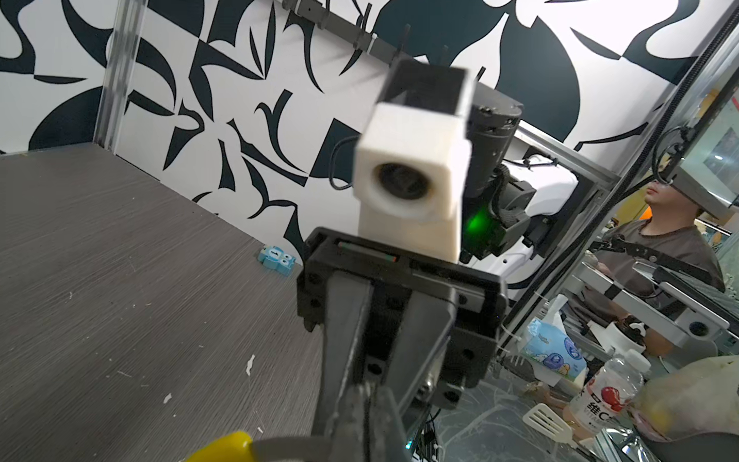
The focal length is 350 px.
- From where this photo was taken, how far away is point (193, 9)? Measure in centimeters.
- 69.2cm or so.
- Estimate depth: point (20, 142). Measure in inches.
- Its depth is about 25.1in.
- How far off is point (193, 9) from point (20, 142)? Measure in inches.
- About 16.0in, straight-line.
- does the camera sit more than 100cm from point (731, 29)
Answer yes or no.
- No
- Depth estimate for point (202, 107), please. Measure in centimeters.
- The depth is 75.5cm.
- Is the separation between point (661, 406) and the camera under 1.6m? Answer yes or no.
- Yes
